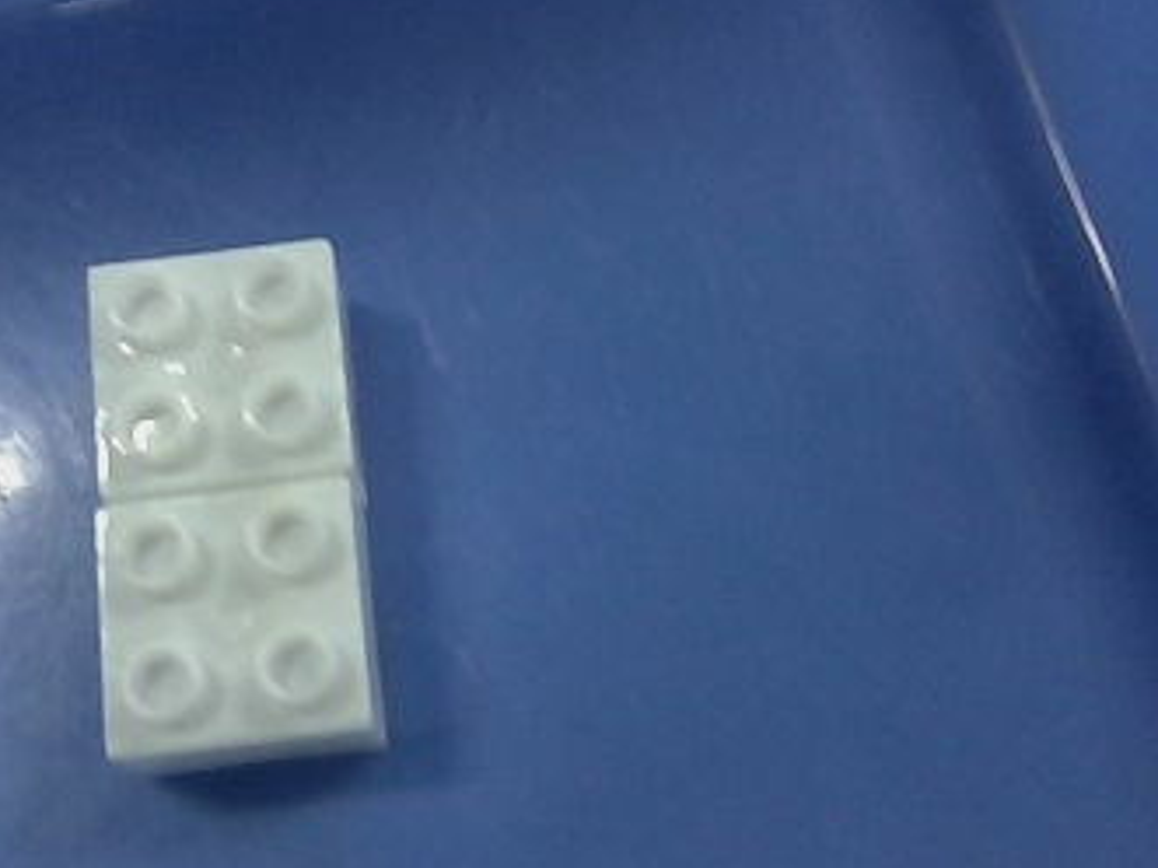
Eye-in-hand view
Planning a pinch grasp: is the small white block at (236, 617) narrower than the 2 cm finger gap?
A: No
B: Yes
Answer: A
I want to know how far the large shallow blue plastic tray is from the camera.
A: 6.1 cm
B: 3.3 cm
C: 11.5 cm
D: 21.5 cm
Answer: D
How far does the camera sit from the small white block at (236, 617)?
A: 41.9 cm
B: 89.0 cm
C: 19.7 cm
Answer: C
